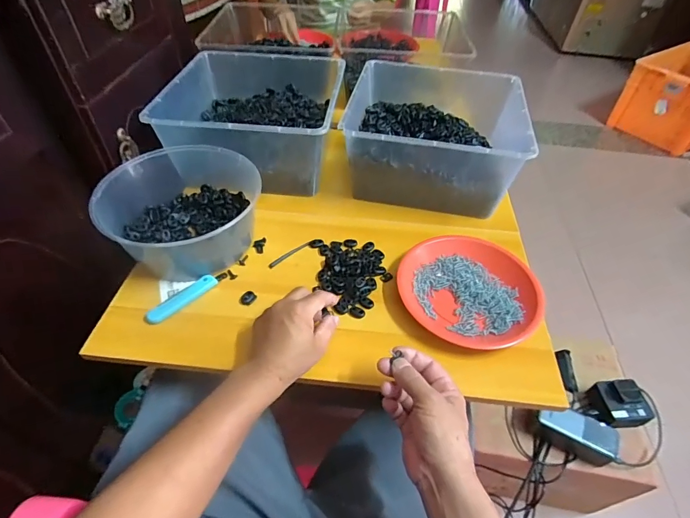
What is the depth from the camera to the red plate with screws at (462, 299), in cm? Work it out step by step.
Opposite edges: (398, 291), (543, 291)
Actual span across the view ~ 20.5 cm
Span in the image = 543 - 398 = 145 px
Focal length ~ 390 px
Depth = focal length * actual span / span in the image = 390 * 20.5 / 145 = 55.1 cm
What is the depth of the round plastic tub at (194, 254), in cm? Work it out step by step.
Opposite edges: (88, 213), (254, 213)
Actual span across the view ~ 25.4 cm
Span in the image = 254 - 88 = 166 px
Depth = focal length * actual span / span in the image = 390 * 25.4 / 166 = 59.7 cm
